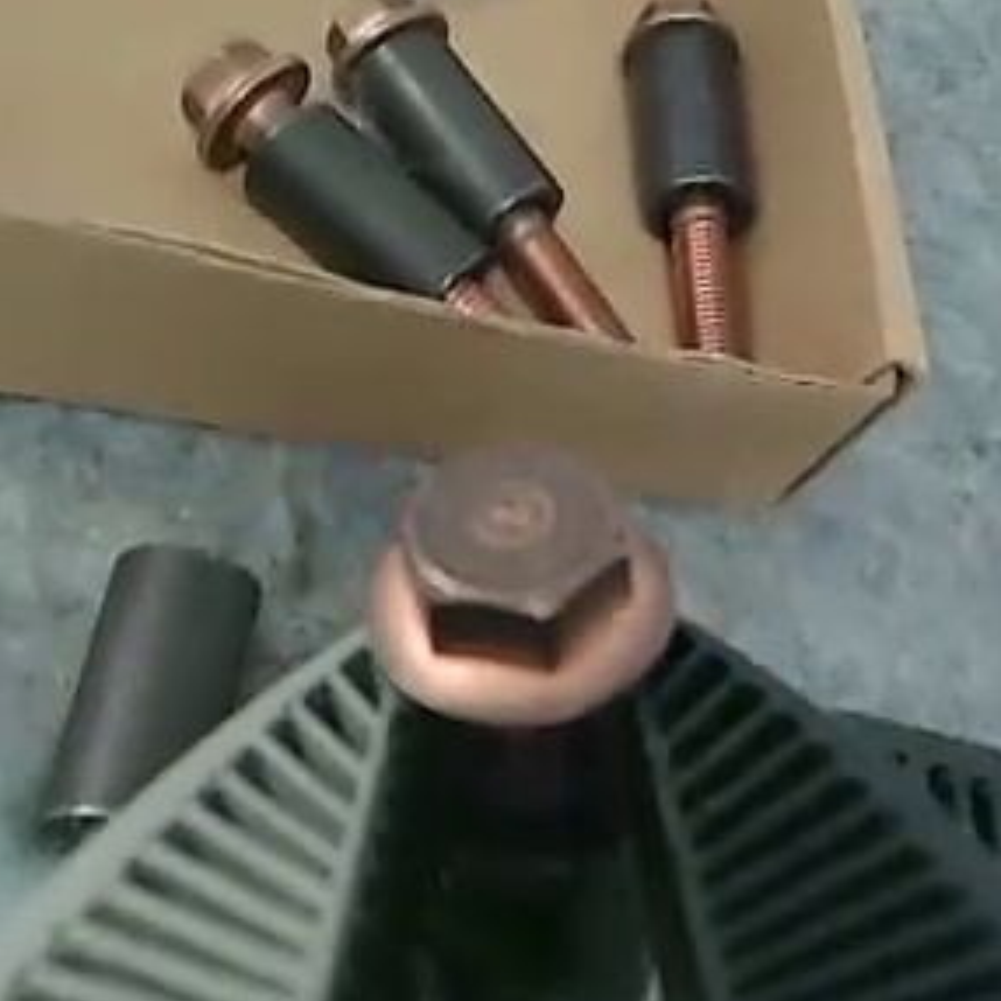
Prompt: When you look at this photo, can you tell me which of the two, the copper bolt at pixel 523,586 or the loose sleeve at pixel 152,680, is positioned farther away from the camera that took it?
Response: loose sleeve

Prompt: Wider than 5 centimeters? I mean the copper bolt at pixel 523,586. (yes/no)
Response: no

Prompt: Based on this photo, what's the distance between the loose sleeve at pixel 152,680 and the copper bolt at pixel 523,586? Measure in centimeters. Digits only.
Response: 6.3

